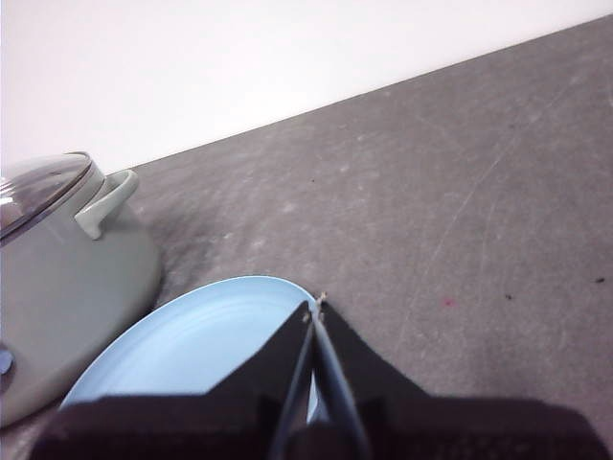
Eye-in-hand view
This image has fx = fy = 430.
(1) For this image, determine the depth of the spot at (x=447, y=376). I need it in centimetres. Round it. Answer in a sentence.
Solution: The spot at (x=447, y=376) has a depth from the camera of 25 cm.
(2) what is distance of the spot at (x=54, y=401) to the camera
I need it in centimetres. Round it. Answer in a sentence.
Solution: The distance between the lens and the spot at (x=54, y=401) is 34 cm.
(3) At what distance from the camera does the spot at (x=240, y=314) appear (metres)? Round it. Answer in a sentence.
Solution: Looking through the camera, the spot at (x=240, y=314) is about 0.35 m away.
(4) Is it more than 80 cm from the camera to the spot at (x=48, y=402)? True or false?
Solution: False.
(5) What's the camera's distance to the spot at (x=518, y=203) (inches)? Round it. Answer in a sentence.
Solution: From where the picture was taken, the spot at (x=518, y=203) is about 14 in away.
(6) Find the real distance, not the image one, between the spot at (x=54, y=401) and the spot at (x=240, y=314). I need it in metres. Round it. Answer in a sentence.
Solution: The segment joining the spot at (x=54, y=401) and the spot at (x=240, y=314) has a length of 0.16 m.
